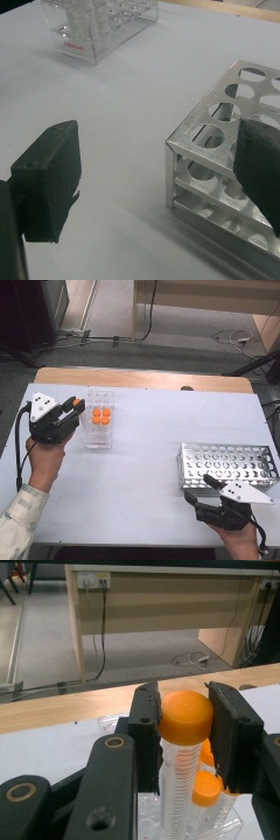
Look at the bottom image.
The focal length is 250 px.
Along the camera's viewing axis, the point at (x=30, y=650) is 2.1 metres out.
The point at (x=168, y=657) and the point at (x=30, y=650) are 1.1 metres apart.
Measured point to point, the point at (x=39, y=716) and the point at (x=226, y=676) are 0.4 metres apart.
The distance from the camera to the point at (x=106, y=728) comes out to 0.3 metres.
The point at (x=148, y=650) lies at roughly 2.1 metres from the camera.
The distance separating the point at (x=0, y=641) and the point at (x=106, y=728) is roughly 2.2 metres.
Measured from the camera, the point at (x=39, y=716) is 0.4 metres away.
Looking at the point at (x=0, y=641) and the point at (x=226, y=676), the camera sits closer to the point at (x=226, y=676).
